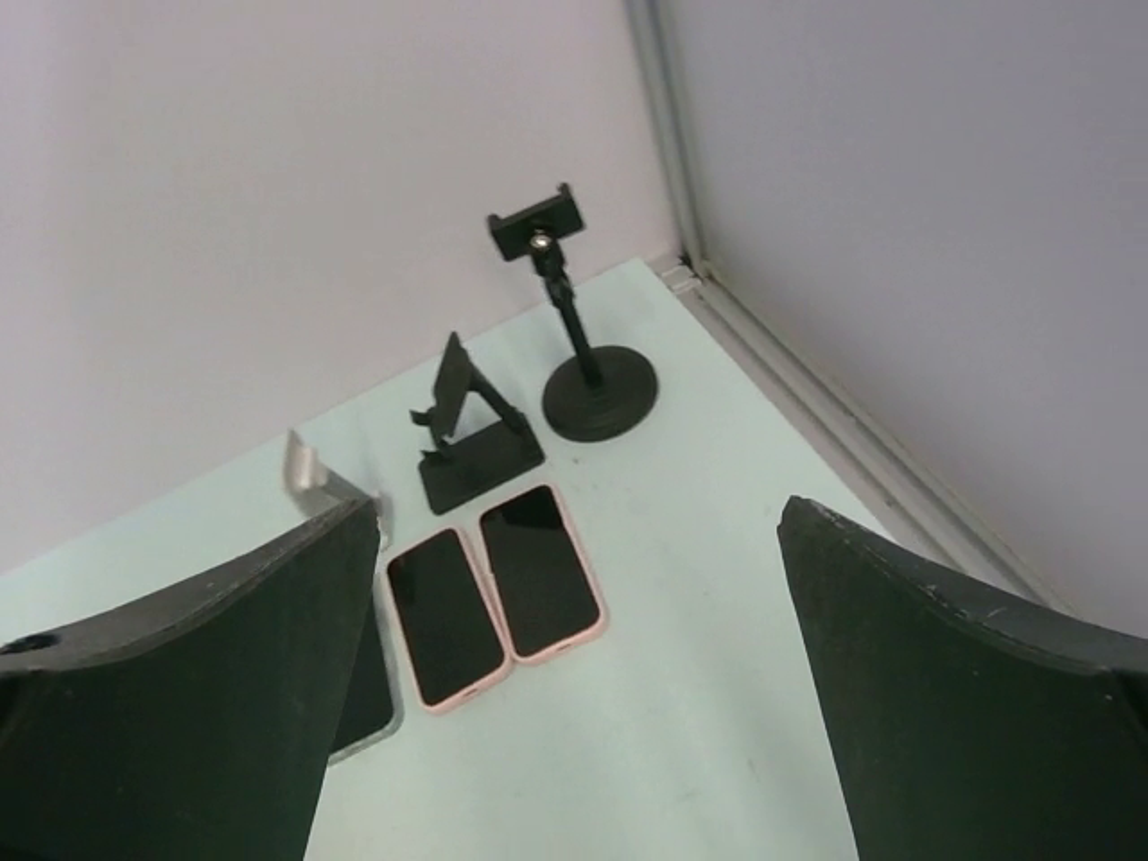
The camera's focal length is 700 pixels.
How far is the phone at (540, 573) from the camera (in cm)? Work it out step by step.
Actual size ≈ 7.1 cm
Endpoints: (498, 592), (582, 555)
Size in pixels = sqrt((582 - 498)^2 + (592 - 555)^2) = 92 px
Distance = focal length * actual size / size in pixels = 700 * 7.1 / 92 = 54.0 cm
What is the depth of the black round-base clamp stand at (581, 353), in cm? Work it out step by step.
Actual size ≈ 20.5 cm
Endpoints: (520, 212), (617, 434)
Size in pixels = sqrt((617 - 520)^2 + (434 - 212)^2) = 242 px
Distance = focal length * actual size / size in pixels = 700 * 20.5 / 242 = 59.3 cm
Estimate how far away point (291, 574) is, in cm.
10.7
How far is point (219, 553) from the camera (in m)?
0.68
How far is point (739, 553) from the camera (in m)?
0.52
